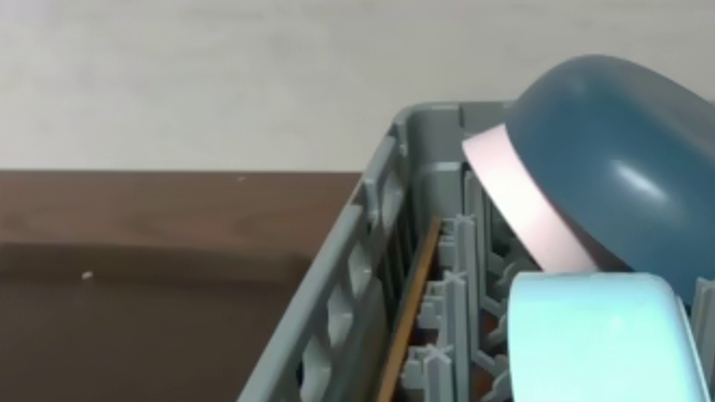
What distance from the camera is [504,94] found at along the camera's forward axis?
1.905 feet

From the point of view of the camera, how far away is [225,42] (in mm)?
622

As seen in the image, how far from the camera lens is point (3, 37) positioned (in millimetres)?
671

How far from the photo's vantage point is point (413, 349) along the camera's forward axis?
1.227 ft

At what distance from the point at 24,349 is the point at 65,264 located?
0.098 meters

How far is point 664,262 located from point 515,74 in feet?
1.049

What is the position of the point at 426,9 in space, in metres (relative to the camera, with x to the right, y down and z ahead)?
(0.057, -0.150, 0.569)

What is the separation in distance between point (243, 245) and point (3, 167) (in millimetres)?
328

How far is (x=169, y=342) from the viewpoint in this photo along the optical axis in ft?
1.411

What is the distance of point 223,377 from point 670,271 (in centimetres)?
24.3

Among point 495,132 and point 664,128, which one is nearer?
point 664,128

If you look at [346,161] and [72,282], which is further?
[346,161]

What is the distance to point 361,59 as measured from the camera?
1.966 ft

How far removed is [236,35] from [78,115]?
0.582 feet

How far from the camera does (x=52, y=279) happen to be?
0.517m

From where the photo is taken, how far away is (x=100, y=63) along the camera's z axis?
0.659 meters

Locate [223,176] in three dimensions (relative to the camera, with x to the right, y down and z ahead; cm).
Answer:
(-11.9, -2.1, 66.8)

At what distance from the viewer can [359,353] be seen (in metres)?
0.330

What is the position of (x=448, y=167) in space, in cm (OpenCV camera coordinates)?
(6.5, -2.3, 49.1)

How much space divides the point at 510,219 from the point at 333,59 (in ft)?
1.049

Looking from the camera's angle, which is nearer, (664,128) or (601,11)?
(664,128)

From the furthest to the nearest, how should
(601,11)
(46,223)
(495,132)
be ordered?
(46,223), (601,11), (495,132)

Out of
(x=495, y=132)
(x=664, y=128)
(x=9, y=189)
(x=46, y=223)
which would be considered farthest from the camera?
(x=9, y=189)
